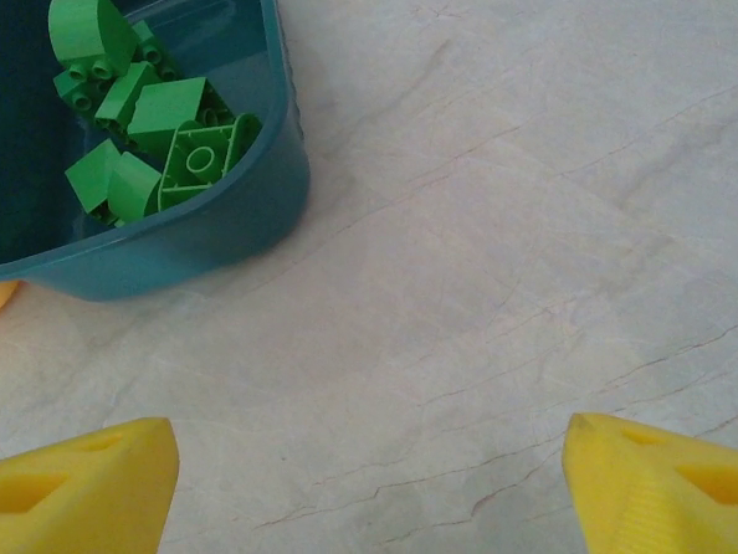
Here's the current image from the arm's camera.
Measured from the fingertips in the gripper frame, the dark teal plastic tub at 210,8 lies 4 inches to the left, 3 inches up and 12 inches forward.
From the fingertips, the distance to the green lego at 95,41 comes to 10 inches.
